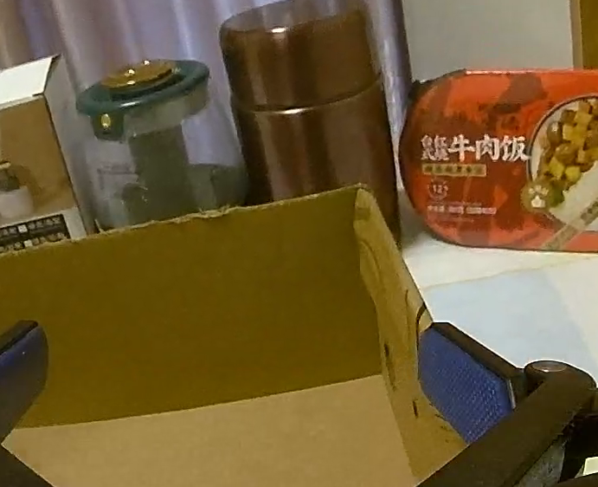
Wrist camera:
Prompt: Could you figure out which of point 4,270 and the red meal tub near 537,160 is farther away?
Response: The red meal tub near 537,160

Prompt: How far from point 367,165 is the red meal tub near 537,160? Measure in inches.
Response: 4.9 inches

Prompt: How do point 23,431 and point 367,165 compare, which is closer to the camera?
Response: Point 23,431

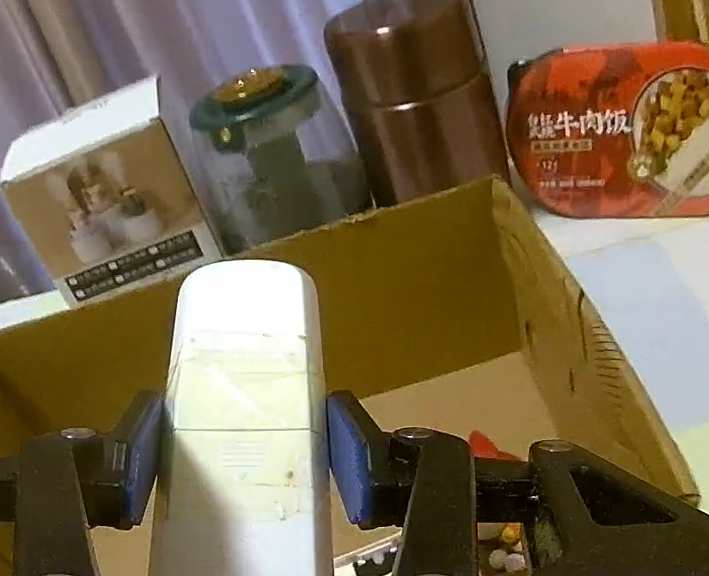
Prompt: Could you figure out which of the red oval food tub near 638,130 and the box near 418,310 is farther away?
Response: The red oval food tub

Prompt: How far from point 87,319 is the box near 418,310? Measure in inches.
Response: 7.5 inches

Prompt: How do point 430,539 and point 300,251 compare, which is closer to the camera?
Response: Point 430,539

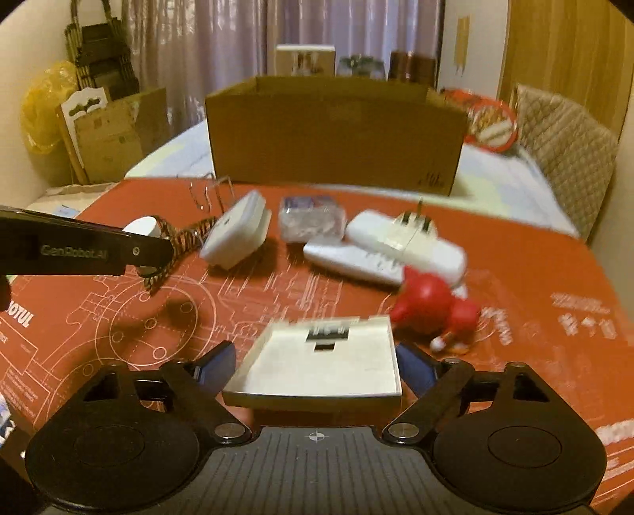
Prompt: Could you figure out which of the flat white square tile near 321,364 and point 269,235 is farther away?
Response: Point 269,235

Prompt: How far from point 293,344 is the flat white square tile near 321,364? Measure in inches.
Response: 0.9 inches

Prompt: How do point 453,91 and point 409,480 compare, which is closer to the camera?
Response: Point 409,480

